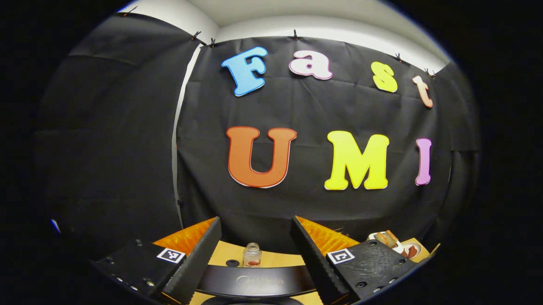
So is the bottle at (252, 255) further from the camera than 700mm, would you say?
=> no
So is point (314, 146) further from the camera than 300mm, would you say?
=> yes
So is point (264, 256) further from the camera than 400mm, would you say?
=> yes
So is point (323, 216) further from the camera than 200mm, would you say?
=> yes
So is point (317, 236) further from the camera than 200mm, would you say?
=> no
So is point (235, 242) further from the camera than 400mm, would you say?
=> yes
